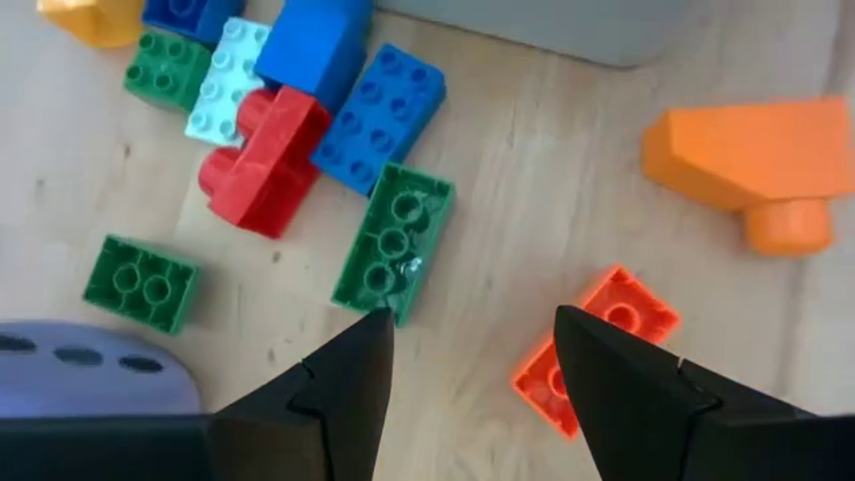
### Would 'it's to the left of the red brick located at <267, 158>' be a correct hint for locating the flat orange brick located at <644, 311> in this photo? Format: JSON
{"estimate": "no"}

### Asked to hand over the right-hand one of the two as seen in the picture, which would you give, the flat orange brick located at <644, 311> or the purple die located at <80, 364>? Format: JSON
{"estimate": "the flat orange brick"}

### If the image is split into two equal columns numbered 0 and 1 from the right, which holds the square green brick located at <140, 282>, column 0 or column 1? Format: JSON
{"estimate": "column 1"}

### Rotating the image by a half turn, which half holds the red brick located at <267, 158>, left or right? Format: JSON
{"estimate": "right"}

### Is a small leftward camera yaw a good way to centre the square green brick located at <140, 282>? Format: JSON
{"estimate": "yes"}

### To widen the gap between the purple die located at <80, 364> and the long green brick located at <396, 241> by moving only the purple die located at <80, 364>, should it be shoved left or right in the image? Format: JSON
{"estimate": "left"}

